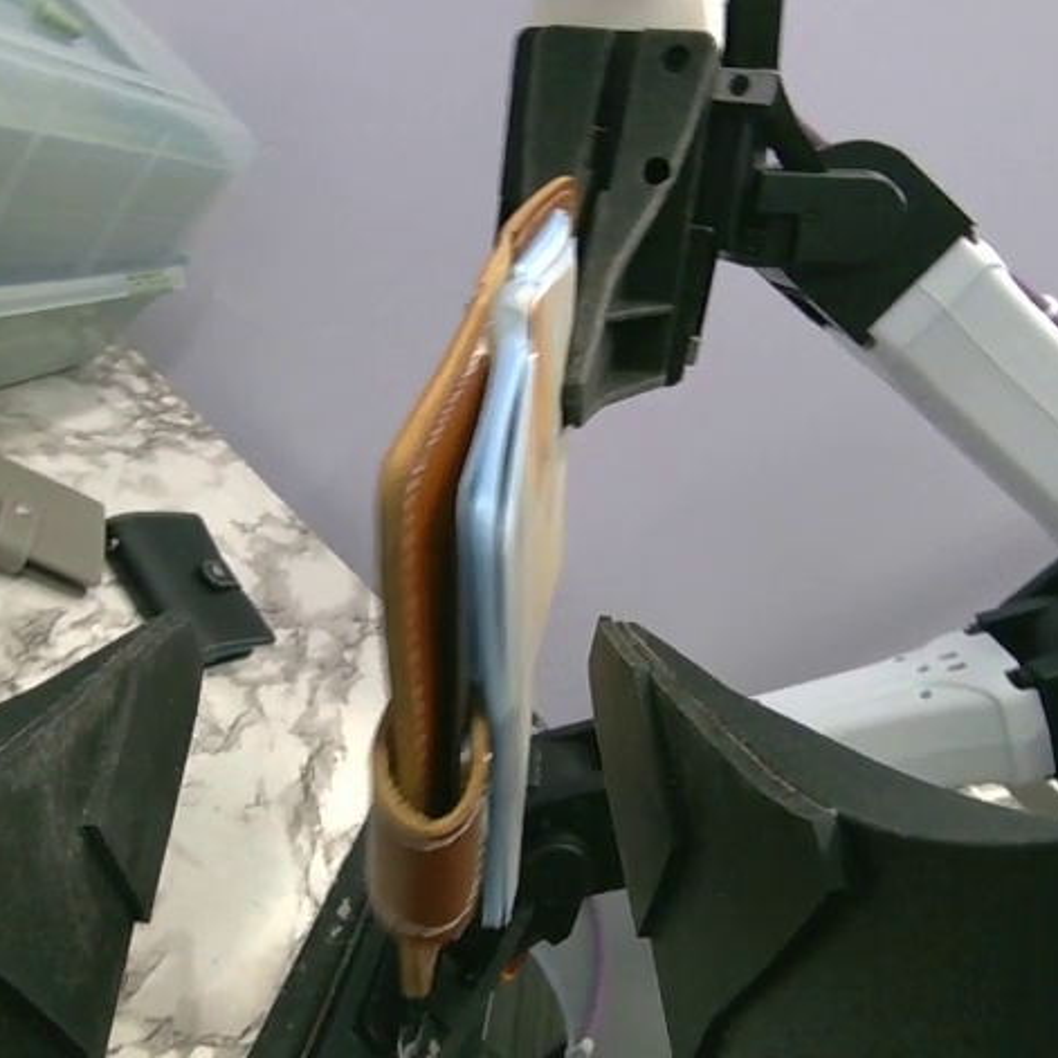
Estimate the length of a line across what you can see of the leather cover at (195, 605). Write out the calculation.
True size ≈ 10.8 cm
Edge pixels: (137, 512), (229, 659)
Size in the image = sqrt((229 - 137)^2 + (659 - 512)^2) = 173 px
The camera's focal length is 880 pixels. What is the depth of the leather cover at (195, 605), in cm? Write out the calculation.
Distance from the camera = focal length * true size / size in the image = 880 * 10.8 / 173 = 54.9 cm
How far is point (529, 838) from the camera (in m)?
0.440
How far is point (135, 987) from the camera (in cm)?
35.4
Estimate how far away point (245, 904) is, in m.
0.425
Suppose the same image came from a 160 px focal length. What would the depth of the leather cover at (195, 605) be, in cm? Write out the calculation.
Distance from the camera = focal length * true size / size in the image = 160 * 10.8 / 173 = 10.0 cm
